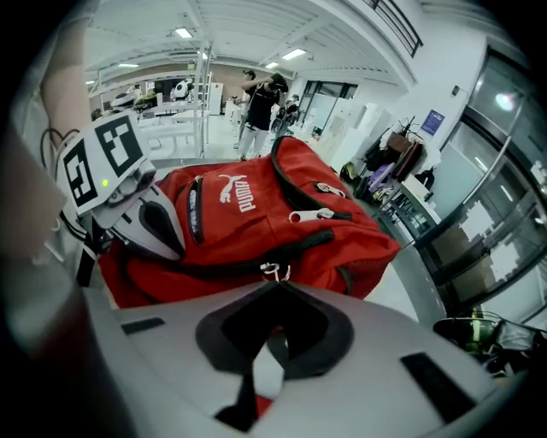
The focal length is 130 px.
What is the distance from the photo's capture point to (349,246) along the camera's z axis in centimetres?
14.1

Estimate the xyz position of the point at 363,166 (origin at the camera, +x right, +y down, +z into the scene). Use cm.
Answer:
(183.2, -109.0, 236.1)

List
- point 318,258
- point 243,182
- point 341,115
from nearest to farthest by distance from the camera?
1. point 318,258
2. point 243,182
3. point 341,115

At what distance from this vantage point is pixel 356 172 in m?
2.473

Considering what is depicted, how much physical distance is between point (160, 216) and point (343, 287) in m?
0.256

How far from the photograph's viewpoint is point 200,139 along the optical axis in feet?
5.796

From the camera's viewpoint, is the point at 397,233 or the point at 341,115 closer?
the point at 397,233

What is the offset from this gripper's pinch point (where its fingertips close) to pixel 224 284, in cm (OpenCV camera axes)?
(-6.1, 3.2, 3.8)

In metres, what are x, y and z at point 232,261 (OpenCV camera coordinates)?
(-0.054, 0.053, 0.146)

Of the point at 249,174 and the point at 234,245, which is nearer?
the point at 234,245

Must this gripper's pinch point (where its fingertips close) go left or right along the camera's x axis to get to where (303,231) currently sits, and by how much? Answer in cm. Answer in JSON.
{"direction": "right", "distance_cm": 3.4}

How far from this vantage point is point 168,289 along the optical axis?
12.7 centimetres

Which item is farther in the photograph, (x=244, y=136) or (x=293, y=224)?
(x=244, y=136)

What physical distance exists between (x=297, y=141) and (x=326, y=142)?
345.8 cm

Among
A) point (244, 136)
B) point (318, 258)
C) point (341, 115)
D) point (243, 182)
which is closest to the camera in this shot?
point (318, 258)

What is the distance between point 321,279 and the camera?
0.126 metres

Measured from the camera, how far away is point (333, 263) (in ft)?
0.432

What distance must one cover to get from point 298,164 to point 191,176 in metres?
0.254

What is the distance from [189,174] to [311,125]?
5.034m

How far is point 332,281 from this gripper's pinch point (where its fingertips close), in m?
0.069

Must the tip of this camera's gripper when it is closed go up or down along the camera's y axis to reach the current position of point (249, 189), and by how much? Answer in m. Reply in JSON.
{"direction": "up", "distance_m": 0.097}

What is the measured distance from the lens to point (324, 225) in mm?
135

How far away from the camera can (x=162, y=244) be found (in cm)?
13.3

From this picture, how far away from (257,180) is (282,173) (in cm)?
5.8

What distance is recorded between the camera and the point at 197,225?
0.531 ft

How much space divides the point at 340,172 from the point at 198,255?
2971 mm

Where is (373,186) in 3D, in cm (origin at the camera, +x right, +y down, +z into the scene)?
(165.6, -54.4, 192.0)
